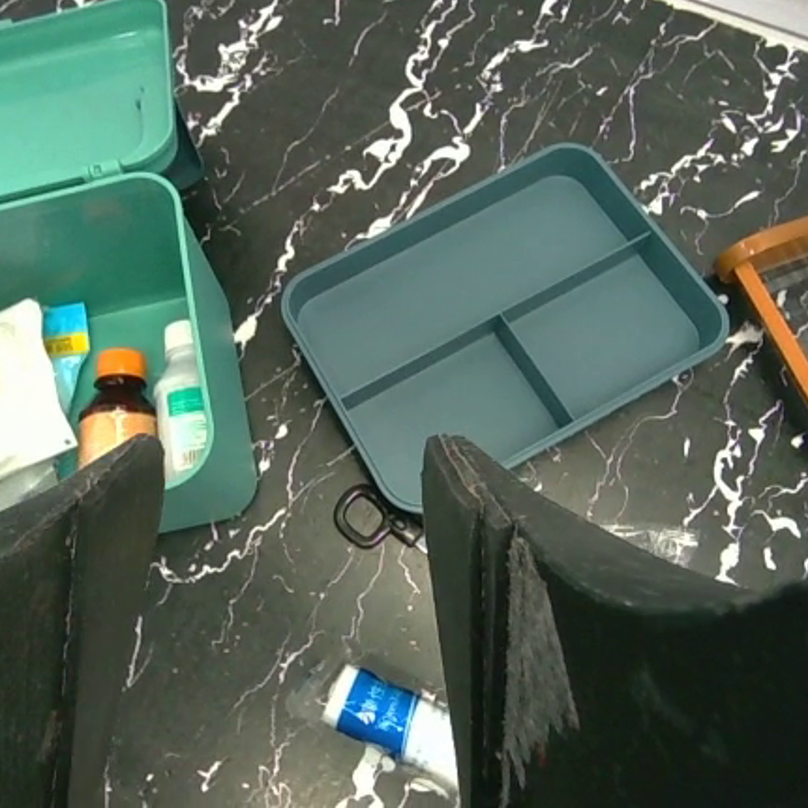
Measured from the green label at (186, 400), is the blue label at (377, 713) up or down in the camera frame? Answer in JSON.
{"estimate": "down"}
right or left: where does the green label at (186, 400) have to go to get to the blue label at (377, 713)? Answer in JSON.
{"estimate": "right"}
Estimate the width of the blue label at (377, 713): is it below 0.06m? Answer in JSON.
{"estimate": true}
